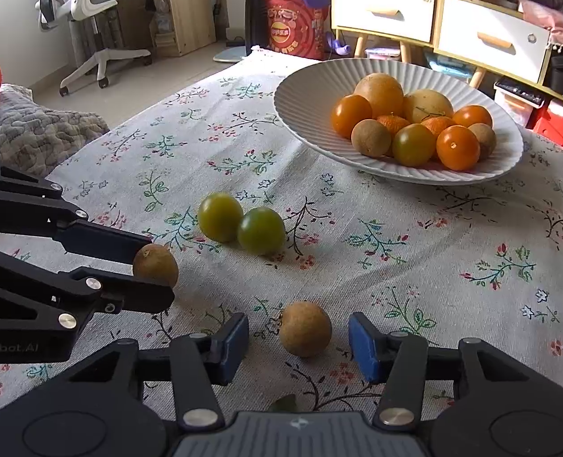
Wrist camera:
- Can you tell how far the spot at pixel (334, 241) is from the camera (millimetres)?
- 197 millimetres.
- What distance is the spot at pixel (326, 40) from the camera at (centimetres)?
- 126.3 centimetres.
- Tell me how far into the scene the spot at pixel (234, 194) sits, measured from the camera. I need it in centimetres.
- 23.1 centimetres.
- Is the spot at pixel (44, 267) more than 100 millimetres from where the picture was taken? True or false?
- True.
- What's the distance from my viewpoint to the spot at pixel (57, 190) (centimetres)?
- 15.3 centimetres.
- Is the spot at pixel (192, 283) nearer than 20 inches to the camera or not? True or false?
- True.
